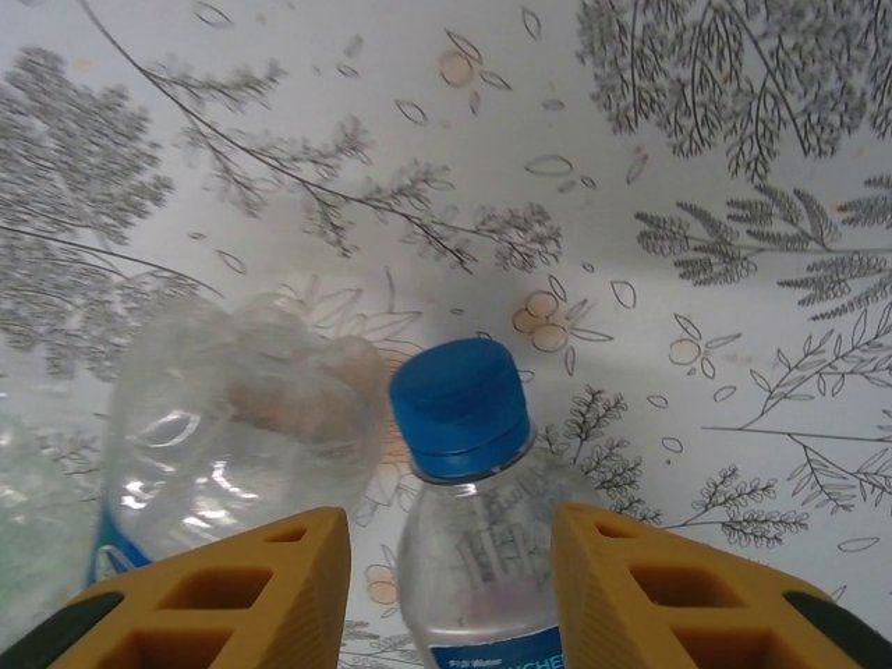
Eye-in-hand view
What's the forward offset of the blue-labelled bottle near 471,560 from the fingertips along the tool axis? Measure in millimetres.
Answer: 17mm
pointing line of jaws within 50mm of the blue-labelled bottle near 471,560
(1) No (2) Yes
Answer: (2) Yes
